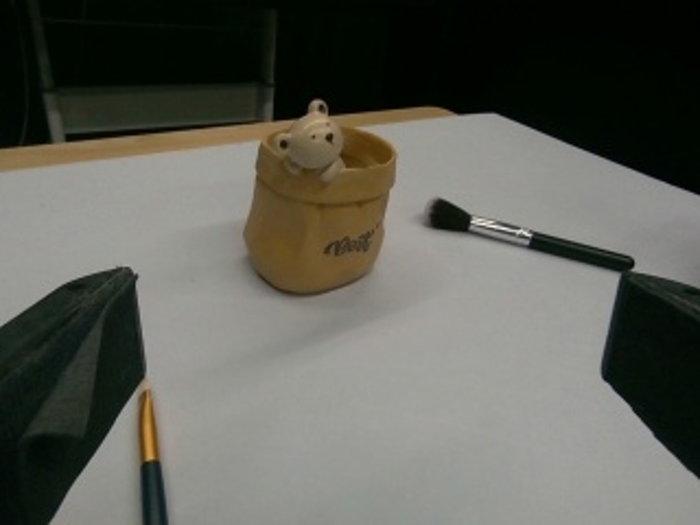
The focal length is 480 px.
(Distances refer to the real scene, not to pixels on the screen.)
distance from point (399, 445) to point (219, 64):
171.5 cm.
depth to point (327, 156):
22.4 cm.
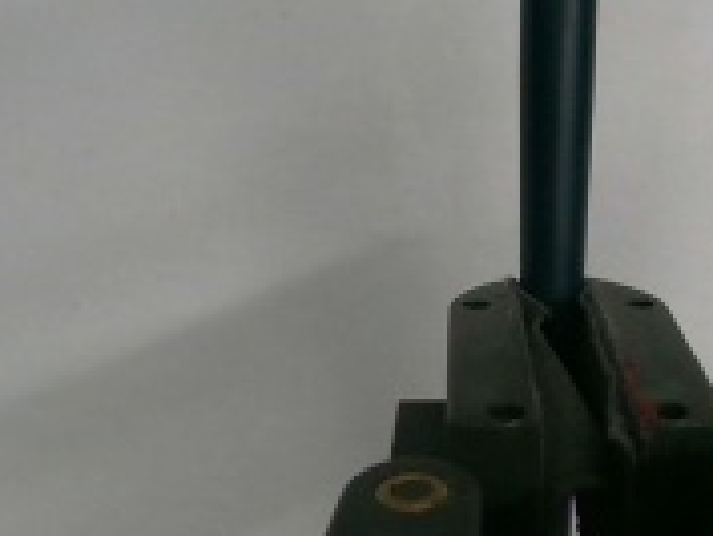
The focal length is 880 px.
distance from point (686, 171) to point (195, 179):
7.6 cm.
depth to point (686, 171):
13.4 cm.
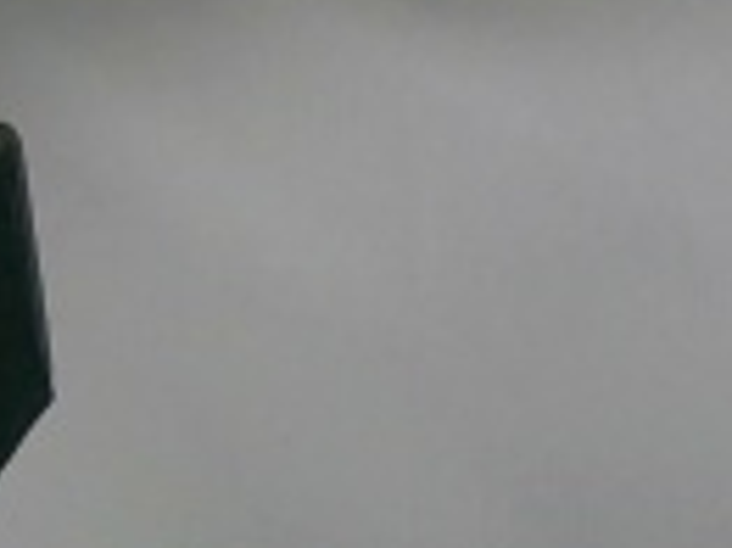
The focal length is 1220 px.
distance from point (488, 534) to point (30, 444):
6.7 cm.
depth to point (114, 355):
19.1 cm.
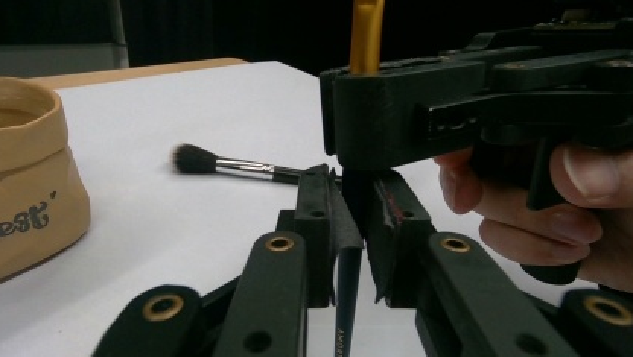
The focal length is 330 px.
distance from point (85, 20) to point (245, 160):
157.5 cm.
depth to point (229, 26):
132.5 cm.
